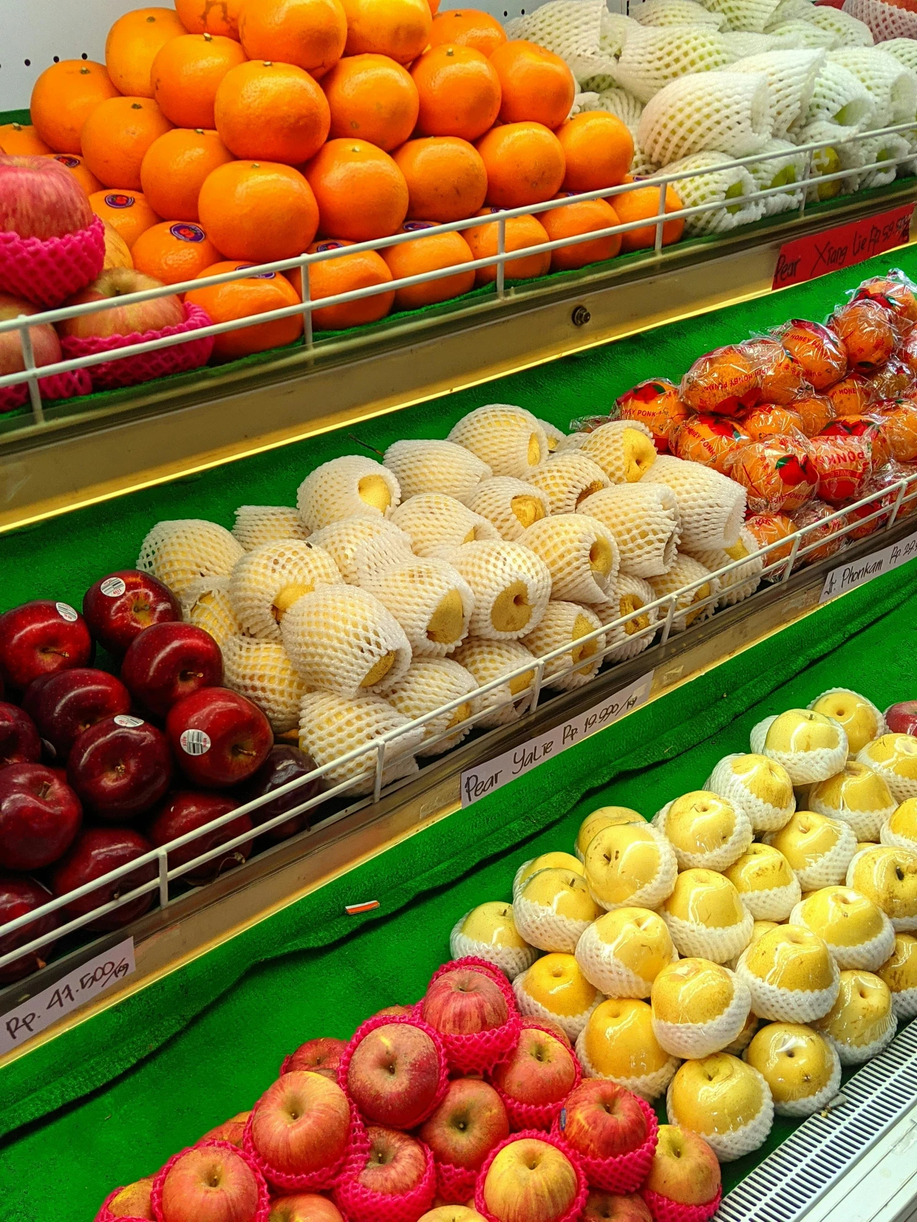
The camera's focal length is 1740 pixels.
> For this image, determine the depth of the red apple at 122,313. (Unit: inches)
42.0 in
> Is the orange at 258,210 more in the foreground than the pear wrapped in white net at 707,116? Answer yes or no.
Yes
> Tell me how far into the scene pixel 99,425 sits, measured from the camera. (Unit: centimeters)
101.5 cm
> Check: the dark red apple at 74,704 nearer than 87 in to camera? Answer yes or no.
Yes
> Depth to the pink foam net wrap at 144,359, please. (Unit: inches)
41.5 in
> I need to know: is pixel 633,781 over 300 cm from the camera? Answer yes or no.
No
